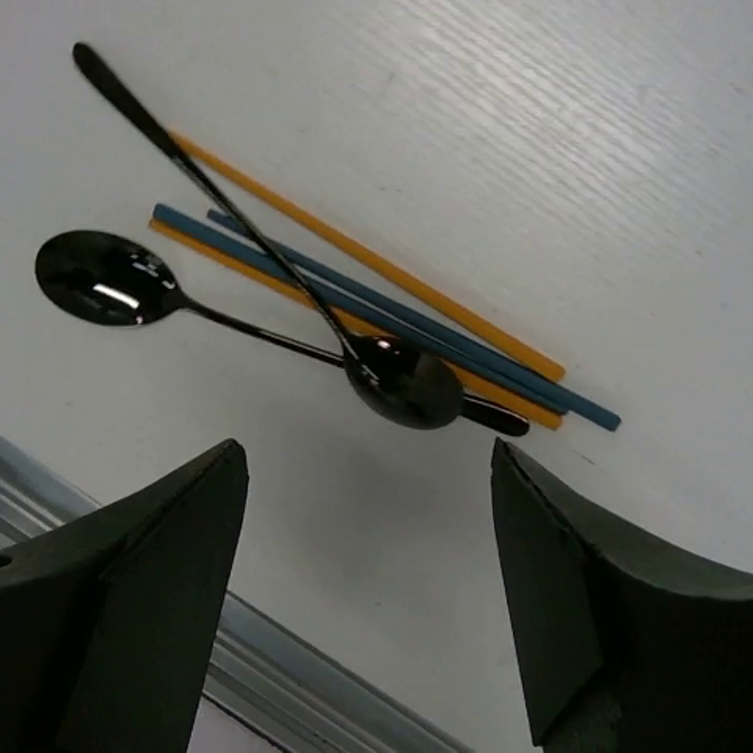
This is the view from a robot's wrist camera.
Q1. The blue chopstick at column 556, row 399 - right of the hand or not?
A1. yes

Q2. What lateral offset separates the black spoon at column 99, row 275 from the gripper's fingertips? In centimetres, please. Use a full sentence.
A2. Seen from the wrist camera, the black spoon at column 99, row 275 is offset from the fingertips by 11.2 centimetres to the left.

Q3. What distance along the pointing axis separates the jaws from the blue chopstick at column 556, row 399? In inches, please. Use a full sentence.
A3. In the pointing direction, the distance still to close between the jaws and the blue chopstick at column 556, row 399 is 2.9 inches.

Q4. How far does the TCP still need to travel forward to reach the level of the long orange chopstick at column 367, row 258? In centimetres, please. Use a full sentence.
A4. The remaining forward travel before the fingers are even with the long orange chopstick at column 367, row 258 is 11.3 centimetres.

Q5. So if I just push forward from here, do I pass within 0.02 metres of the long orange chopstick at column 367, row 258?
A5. no

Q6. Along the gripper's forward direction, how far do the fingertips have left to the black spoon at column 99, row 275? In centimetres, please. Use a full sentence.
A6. Along where the gripper points, the separation between its tips and the black spoon at column 99, row 275 is 10.6 centimetres.

